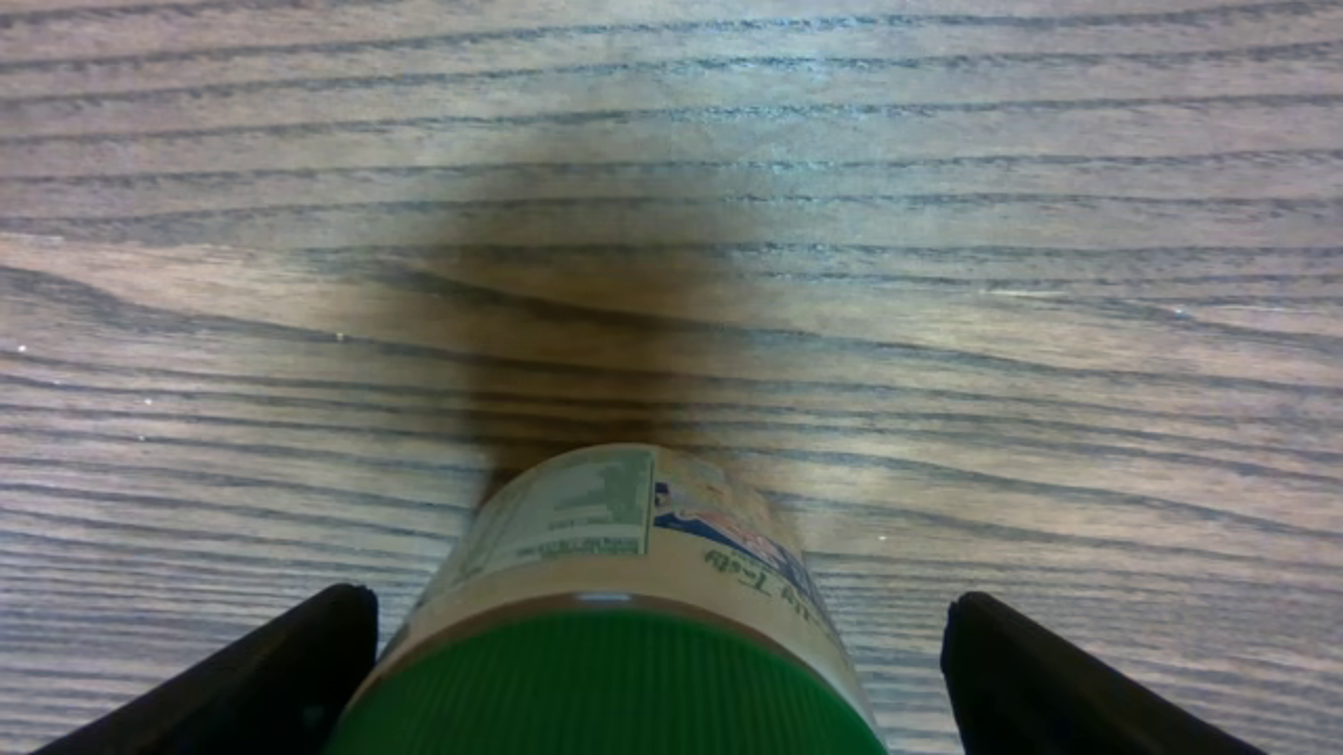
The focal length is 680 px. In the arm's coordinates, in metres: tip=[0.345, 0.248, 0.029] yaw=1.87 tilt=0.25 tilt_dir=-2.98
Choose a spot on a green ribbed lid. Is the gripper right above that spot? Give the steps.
Green ribbed lid: pixel (594, 682)
Spot straight below the gripper: (659, 524)
Gap right in the picture ≈ -0.008 m
Gap up in the picture ≈ 0.012 m (as if seen from straight overhead; perspective puts the point's pixel below the landing spot)
Picture right, in the arm's axes = (cos(yaw), sin(yaw)) = (cos(1.87), sin(1.87)) = (-0.295, 0.956)
Picture up, in the arm's axes = (-sin(yaw), cos(yaw)) = (-0.956, -0.295)
Move = gap right × picture right + gap up × picture up = -0.008 × (-0.295, 0.956) + 0.012 × (-0.956, -0.295) = (-0.009, -0.011) m
Target = tip + move = (0.345, 0.248) + (-0.009, -0.011) = (0.336, 0.237) m
Distance to move = √((-0.009)² + (-0.011)²) = 0.014 m
Lined up (within 0.02 m)? 0.014 < 0.02, so yes
